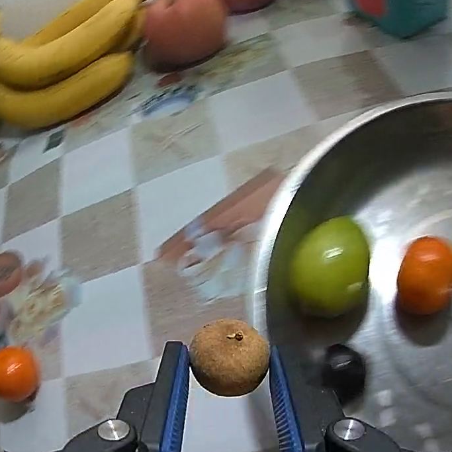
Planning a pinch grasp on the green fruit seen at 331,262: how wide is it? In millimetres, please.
37 mm.
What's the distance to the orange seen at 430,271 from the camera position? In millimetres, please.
164 mm.
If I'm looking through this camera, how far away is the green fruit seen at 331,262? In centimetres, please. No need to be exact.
18 cm.
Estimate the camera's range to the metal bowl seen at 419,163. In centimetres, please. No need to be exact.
22 cm.
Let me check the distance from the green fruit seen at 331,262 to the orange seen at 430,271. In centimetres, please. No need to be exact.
5 cm.
